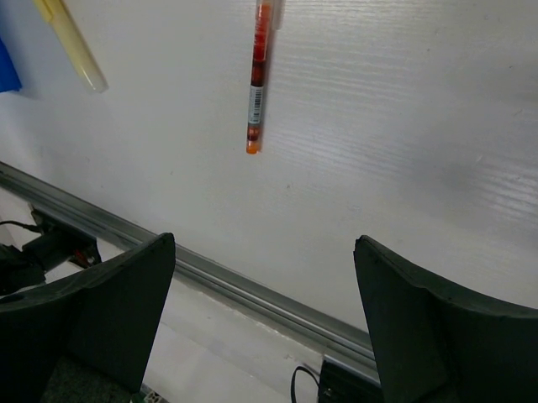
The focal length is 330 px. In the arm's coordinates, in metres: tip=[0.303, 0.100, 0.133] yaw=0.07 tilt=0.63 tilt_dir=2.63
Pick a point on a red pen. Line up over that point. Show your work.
Red pen: pixel (262, 24)
Where the gripper would land: (355, 152)
Offset right in the picture ≈ -0.071 m
Offset up in the picture ≈ 0.080 m
Picture right, in the arm's axes = (cos(yaw), sin(yaw)) = (cos(0.07), sin(0.07)) = (0.998, 0.070)
Picture up, in the arm's axes = (-sin(yaw), cos(yaw)) = (-0.070, 0.998)
Move = offset right · picture right + offset up · picture up = -0.071 · (0.998, 0.070) + 0.080 · (-0.070, 0.998) = (-0.076, 0.075) m
New position = tip + move = (0.303, 0.100) + (-0.076, 0.075) = (0.227, 0.175) m
Length of the move = √((-0.076)² + 0.075²) = 0.107 m
Already lined up (within 0.02 m)? 0.107 ≥ 0.02, so no
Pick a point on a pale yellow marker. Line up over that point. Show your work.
Pale yellow marker: pixel (97, 83)
Where the gripper would land: (355, 152)
Offset right in the picture ≈ -0.280 m
Offset up in the picture ≈ 0.020 m
Picture right, in the arm's axes = (cos(yaw), sin(yaw)) = (cos(0.07), sin(0.07)) = (0.998, 0.070)
Picture up, in the arm's axes = (-sin(yaw), cos(yaw)) = (-0.070, 0.998)
Move = offset right · picture right + offset up · picture up = -0.280 · (0.998, 0.070) + 0.020 · (-0.070, 0.998) = (-0.281, 0.000) m
New position = tip + move = (0.303, 0.100) + (-0.281, 0.000) = (0.022, 0.100) m
Length of the move = √((-0.281)² + 0.000²) = 0.281 m
Already lined up (within 0.02 m)? 0.281 ≥ 0.02, so no
